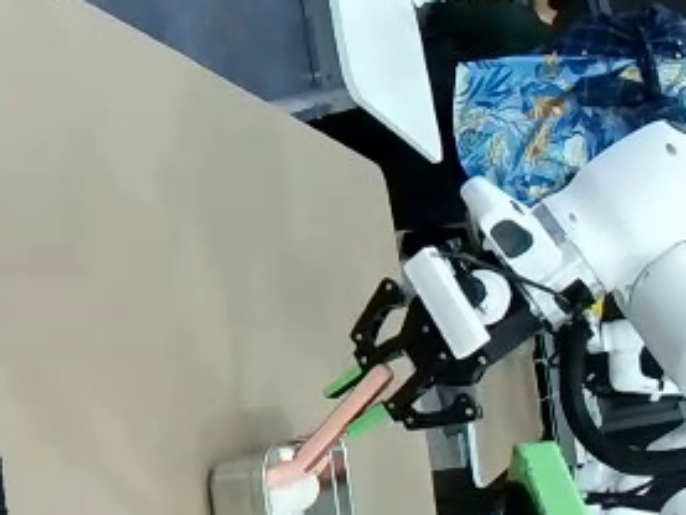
Estimate depth: pixel column 548, row 305. Measure in inches. Reply in plain English.
The distance from the camera to pixel column 548, row 305 is 25.6 inches.
Depth of pixel column 343, row 347 from the viewer in inches? Reply in plain English.
Pixel column 343, row 347 lies at roughly 40.0 inches from the camera.
At what distance from the camera does pixel column 248, row 16 appear in inches? Reply in plain English.
Along the camera's viewing axis, pixel column 248, row 16 is 121.4 inches out.
camera distance: pixel column 402, row 486 less than pixel column 28, row 95?
no
At what distance from the camera does pixel column 585, row 328 appear in inches? Reply in plain English.
From where the picture was taken, pixel column 585, row 328 is about 26.8 inches away.
Camera distance of pixel column 243, row 412 in inches? Reply in plain English.
The distance from the camera to pixel column 243, row 412 is 29.9 inches.
